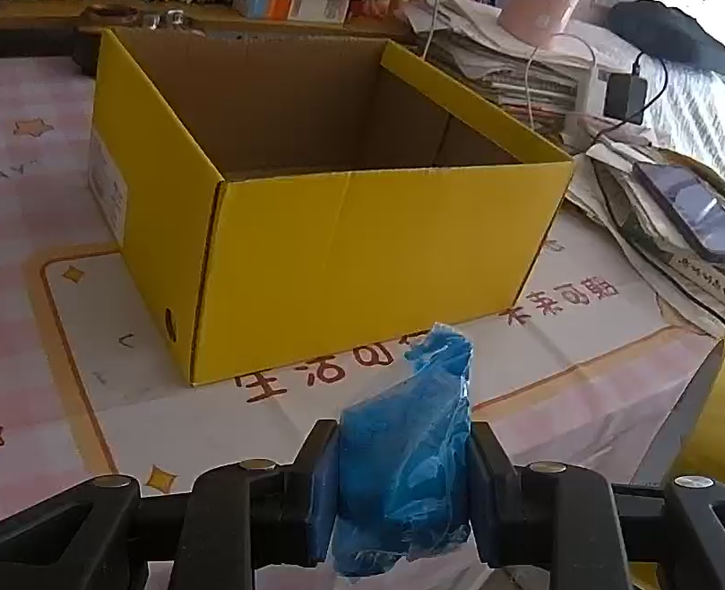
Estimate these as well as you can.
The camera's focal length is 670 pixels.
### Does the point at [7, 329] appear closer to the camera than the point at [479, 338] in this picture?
Yes

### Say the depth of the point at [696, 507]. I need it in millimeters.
From the lens, the point at [696, 507] is about 83 mm away.

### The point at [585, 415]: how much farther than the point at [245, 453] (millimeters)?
Relative to the point at [245, 453], the point at [585, 415] is further back by 85 mm.

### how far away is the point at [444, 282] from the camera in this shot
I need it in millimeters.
Measured from the camera, the point at [444, 282] is 401 mm away.

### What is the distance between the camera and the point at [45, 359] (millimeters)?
By my estimate, the point at [45, 359] is 318 mm from the camera.

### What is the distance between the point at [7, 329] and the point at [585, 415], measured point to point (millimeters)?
The segment joining the point at [7, 329] and the point at [585, 415] has a length of 340 mm.

